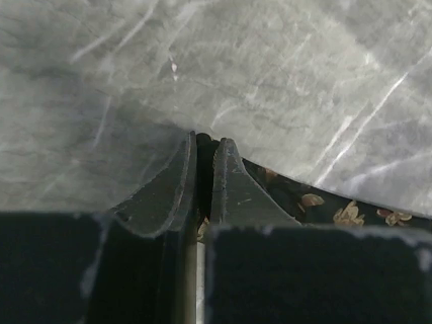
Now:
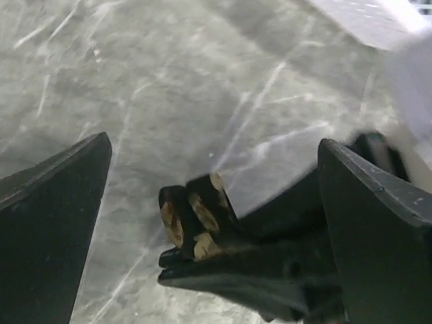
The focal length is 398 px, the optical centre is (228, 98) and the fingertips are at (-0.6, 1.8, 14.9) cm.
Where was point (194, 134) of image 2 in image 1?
[280, 166]
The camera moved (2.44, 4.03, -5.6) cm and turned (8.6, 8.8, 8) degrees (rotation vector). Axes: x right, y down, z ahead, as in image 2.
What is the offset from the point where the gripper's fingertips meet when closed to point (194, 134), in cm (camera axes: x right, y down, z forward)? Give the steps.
Same point in image 1: (280, 166)
Lens distortion: small
With the camera's turn undone = (280, 166) rotated by (-8.6, -8.8, -8) degrees = (233, 225)
Parallax in y = 225 - 134 = 91 px
Pixels from centre = 225 - 98 = 127 px
Depth = (focal length * move down - pixels from centre * move ahead) / parallax = (398 * 4.03 - 127 * (-5.6)) / 91 = (1603.94 - (-711.2)) / 91 = 2315.14 / 91 = 25.4 cm
Right of the camera = (x - centre x) * depth / focal length = (194 - 228) * 25.4 / 398 = -2.2 cm
Down from the camera = (y - centre y) * depth / focal length = (134 - 98) * 25.4 / 398 = 2.3 cm
From the fingertips = (right, down, depth) - fingertips = (-2.2, 2.3, 25.4) - (-0.6, 1.8, 14.9) = (-1.6, 0.5, 10.5) cm
Between the fingers? no
